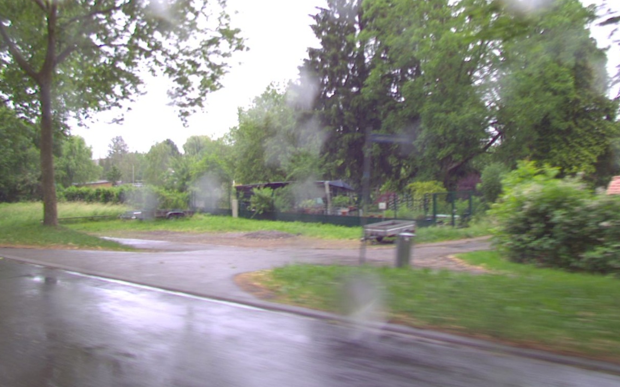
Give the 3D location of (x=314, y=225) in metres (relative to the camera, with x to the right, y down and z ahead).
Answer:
(0.22, 1.72, 30.28)

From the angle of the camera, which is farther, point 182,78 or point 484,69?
point 484,69

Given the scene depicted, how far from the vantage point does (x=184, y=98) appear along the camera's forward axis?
856 inches

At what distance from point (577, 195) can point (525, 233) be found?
1722 mm

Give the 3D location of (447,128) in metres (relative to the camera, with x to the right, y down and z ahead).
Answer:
(9.15, -4.19, 36.34)

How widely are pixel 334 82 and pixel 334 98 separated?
170 centimetres

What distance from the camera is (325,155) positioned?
1729 inches

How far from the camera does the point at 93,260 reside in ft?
37.2

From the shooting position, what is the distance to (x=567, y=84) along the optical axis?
32164 mm

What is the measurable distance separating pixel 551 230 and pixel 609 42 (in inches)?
311

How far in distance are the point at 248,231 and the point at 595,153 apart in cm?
2217

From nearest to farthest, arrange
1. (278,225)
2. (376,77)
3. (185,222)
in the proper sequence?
(278,225)
(185,222)
(376,77)

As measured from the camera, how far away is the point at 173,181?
62903mm

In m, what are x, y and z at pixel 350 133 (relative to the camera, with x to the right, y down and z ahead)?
(3.13, -4.57, 42.40)

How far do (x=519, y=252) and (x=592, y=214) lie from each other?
8.14 feet

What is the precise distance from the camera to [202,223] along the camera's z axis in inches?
1315

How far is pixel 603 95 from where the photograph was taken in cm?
3475

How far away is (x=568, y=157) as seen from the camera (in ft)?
112

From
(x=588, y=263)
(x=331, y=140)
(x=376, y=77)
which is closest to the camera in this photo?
(x=588, y=263)

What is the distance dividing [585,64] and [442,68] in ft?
29.7

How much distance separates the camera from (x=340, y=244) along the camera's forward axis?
21675 mm

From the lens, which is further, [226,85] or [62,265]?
[226,85]

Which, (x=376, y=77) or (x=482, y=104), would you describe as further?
(x=376, y=77)
